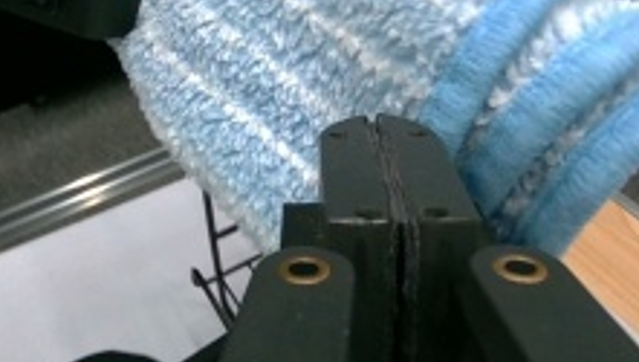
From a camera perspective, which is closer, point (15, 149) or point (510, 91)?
point (510, 91)

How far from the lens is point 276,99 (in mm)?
147

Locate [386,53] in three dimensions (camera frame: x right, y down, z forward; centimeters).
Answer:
(1.3, -2.6, 12.4)

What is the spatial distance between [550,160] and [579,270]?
350mm

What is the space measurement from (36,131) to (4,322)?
1.142 meters

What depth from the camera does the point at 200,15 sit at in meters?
0.156

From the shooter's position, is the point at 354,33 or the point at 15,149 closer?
the point at 354,33

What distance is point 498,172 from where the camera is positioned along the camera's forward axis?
0.098 meters

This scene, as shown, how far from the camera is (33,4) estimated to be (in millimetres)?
151

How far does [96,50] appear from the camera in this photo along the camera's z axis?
55.27 inches

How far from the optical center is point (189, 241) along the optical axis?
0.420m

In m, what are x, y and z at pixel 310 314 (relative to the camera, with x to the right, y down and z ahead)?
(-0.001, 0.013, 0.065)

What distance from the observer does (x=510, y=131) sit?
115 mm

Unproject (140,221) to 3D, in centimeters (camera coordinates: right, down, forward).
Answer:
(-12.3, 2.7, 43.2)

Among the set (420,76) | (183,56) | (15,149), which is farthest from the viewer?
(15,149)

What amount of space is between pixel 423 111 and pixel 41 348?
12.98 inches

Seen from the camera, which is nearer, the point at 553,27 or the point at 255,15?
the point at 553,27

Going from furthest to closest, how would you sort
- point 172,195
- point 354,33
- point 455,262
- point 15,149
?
1. point 15,149
2. point 172,195
3. point 354,33
4. point 455,262

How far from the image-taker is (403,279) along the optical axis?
0.084m

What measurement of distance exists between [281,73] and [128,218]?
1.037 ft

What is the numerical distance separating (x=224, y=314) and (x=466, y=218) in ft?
1.047

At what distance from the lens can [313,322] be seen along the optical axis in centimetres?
6.3

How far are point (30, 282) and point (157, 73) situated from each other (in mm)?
282
